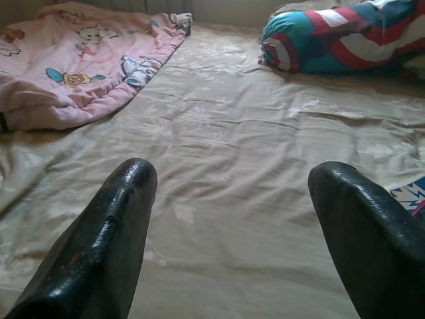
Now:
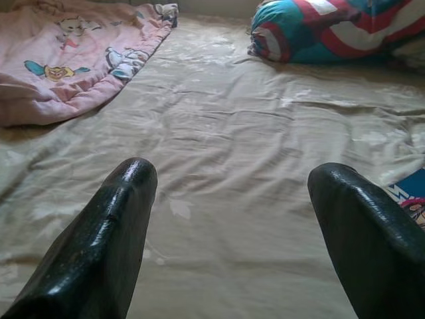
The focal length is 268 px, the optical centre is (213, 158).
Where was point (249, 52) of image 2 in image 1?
[259, 62]
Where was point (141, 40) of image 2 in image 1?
[155, 49]
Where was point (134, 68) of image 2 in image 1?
[147, 76]
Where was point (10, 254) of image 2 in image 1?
[27, 249]
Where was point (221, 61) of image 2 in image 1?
[232, 70]
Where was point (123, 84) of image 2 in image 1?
[136, 92]
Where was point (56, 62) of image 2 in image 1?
[75, 70]
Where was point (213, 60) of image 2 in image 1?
[224, 69]
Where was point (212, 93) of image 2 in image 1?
[221, 102]
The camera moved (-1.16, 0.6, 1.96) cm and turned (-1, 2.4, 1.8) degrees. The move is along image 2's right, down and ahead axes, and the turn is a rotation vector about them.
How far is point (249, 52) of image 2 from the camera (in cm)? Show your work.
In image 1: (259, 62)
Lens distortion: small
Corrected for the turn = (259, 62) rotated by (1, -2.4, -1.8) degrees = (245, 56)
Parallax in x = 245 - 249 = -4 px, too small to triangulate
Depth ≈ 93.9 cm
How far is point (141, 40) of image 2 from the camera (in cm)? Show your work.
In image 1: (155, 49)
Lens distortion: small
Corrected for the turn = (155, 49) rotated by (1, -2.4, -1.8) degrees = (139, 44)
Parallax in y = 44 - 40 = 4 px, too small to triangulate
Depth ≈ 91.2 cm
